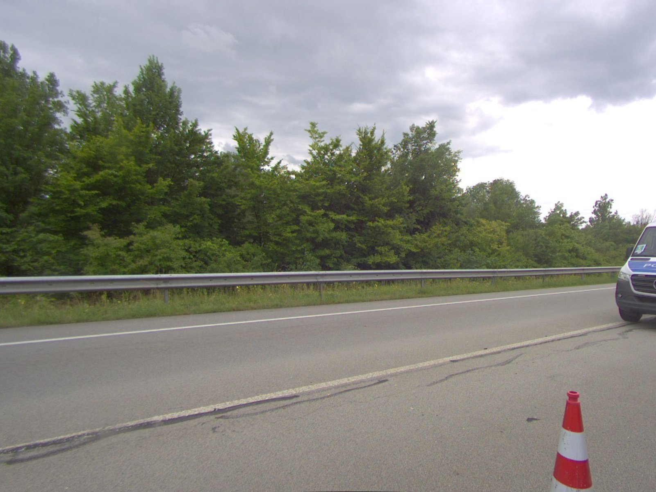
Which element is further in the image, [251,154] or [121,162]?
[251,154]

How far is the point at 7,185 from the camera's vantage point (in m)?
16.2

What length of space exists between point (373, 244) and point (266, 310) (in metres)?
9.69

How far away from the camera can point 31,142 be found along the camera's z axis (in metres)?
15.1

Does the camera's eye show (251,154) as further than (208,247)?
Yes

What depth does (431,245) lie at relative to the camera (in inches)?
744

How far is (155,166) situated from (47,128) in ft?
11.5

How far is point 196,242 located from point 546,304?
38.4 ft

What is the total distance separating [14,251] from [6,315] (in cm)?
775

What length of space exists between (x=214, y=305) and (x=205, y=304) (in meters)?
0.23

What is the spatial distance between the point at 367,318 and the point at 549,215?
2234cm

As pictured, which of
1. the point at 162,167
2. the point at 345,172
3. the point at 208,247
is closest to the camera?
the point at 208,247

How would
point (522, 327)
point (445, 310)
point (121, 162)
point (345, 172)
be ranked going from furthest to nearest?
point (345, 172), point (121, 162), point (445, 310), point (522, 327)

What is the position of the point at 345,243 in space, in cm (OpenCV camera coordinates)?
(91, -11, 2013)

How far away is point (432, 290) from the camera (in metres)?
13.0

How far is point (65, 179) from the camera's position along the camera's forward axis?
1294 centimetres

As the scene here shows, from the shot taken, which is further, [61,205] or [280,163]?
[280,163]

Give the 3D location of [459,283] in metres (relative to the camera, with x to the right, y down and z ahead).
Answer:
(5.32, 1.46, 15.92)

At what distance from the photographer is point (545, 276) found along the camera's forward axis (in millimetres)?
20331

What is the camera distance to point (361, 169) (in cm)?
1943

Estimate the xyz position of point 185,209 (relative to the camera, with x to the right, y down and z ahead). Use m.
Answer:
(-5.24, -1.29, 15.40)

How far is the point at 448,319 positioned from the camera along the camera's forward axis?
827cm

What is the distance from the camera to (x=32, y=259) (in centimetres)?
1281
